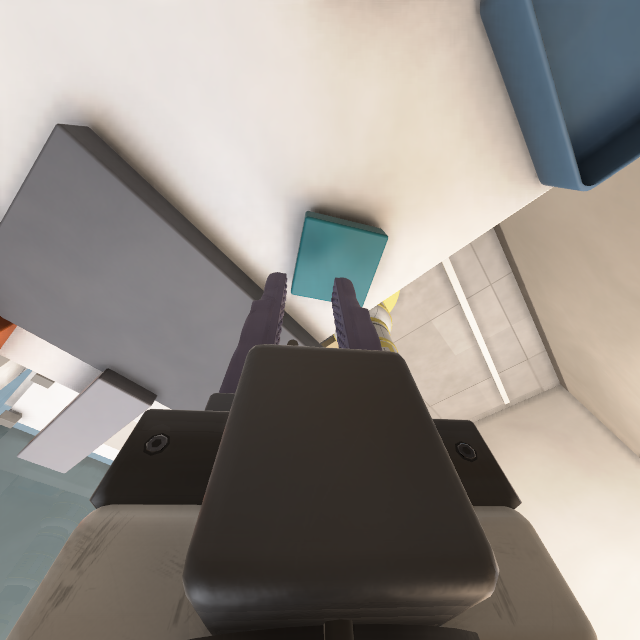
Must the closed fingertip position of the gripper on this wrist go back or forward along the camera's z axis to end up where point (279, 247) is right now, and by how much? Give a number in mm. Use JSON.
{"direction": "forward", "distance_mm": 38}

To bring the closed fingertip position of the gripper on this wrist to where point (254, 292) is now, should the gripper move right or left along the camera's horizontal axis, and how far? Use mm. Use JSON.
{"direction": "left", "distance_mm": 46}

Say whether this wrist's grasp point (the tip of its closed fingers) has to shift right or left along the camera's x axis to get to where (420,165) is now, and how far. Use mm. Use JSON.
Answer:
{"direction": "right", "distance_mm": 75}

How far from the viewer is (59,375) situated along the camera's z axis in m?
0.270

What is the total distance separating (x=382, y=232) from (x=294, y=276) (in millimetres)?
71

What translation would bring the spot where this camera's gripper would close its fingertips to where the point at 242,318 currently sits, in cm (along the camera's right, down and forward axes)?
(-5.6, 2.0, 4.4)

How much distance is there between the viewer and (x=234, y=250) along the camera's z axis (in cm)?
20.6

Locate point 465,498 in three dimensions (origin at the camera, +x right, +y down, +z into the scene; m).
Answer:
(0.017, 0.021, 0.031)

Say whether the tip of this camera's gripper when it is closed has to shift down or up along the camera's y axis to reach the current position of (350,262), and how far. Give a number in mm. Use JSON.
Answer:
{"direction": "up", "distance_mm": 21}

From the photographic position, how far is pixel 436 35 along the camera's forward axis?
5.67 inches

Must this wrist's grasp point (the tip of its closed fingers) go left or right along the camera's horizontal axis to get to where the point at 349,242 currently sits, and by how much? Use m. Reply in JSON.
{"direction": "right", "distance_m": 0.027}

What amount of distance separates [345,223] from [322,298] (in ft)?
0.191

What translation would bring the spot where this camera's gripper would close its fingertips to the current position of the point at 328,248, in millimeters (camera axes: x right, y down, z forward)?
(13, -30, 18)

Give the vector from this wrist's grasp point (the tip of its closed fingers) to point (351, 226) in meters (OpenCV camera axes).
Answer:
(0.028, -0.043, 0.012)

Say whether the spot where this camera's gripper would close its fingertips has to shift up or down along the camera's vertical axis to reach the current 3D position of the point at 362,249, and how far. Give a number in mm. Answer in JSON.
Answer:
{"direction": "up", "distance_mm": 29}

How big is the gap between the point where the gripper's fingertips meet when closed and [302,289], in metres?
0.035

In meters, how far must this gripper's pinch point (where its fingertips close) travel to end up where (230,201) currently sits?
0.088

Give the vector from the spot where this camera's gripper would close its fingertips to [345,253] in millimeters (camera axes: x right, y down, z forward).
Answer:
(25, -27, 20)

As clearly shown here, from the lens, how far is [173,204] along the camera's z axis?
186 mm

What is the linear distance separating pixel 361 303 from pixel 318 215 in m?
0.074
